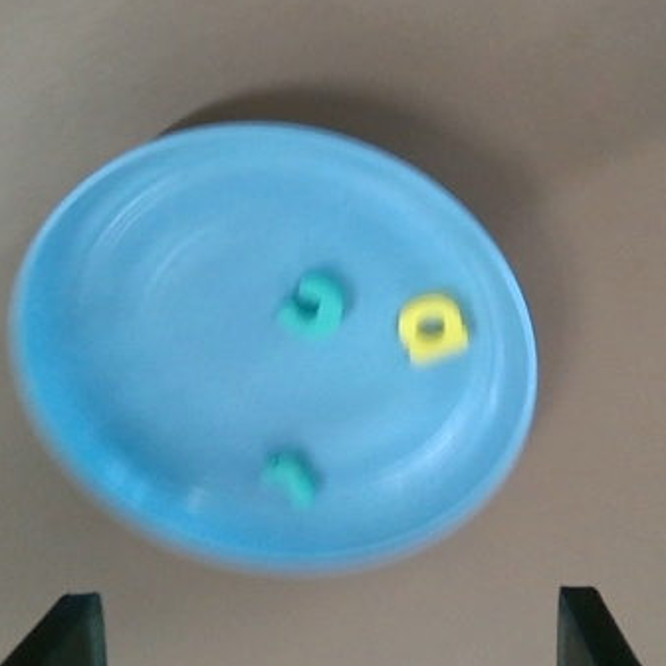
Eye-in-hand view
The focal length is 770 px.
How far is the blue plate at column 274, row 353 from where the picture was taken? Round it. 31 cm, roughly.
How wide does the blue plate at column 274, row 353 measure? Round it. It's about 20 cm across.
